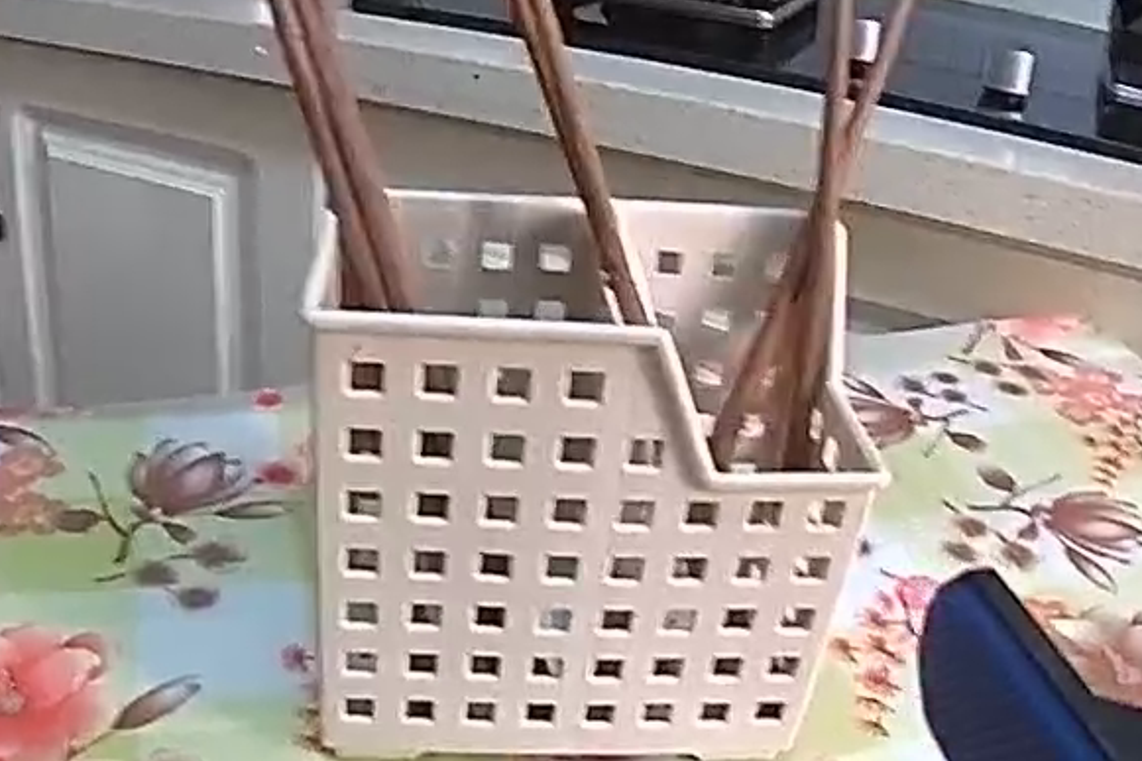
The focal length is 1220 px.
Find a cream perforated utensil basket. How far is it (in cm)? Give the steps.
Pixel: (541, 567)
Edge pixels: (317, 472), (883, 479)
Span in pixels = √((883 - 317)² + (479 - 472)²) = 566 px
Real span ≈ 14.2 cm
Distance = focal length × real span / span in pixels = 1220 × 14.2 / 566 = 30.6 cm
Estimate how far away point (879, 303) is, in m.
0.672
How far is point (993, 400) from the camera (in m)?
0.548
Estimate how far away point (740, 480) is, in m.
0.287
